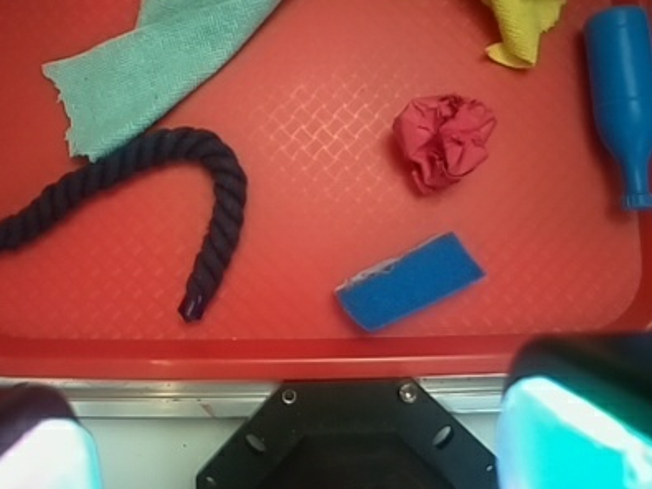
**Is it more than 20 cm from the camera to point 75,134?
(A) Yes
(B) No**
A

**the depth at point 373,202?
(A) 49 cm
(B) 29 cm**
B

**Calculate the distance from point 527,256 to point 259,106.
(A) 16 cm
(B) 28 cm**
A

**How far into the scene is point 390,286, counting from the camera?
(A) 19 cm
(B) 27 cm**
B

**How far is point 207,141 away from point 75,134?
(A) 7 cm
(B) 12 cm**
A

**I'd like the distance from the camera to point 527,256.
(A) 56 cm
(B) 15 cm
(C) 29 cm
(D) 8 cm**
C

